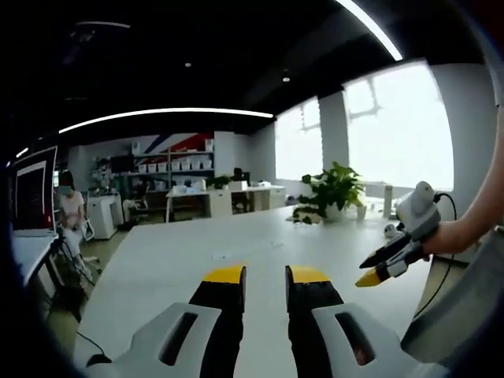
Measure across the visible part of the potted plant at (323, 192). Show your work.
True size ~ 29.8 cm
Endpoints: (316, 175), (336, 220)
Size in pixels = sqrt((336 - 316)**2 + (220 - 175)**2) = 49 px
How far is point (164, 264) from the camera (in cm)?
46.9
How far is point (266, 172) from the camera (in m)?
5.11
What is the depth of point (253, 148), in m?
5.79
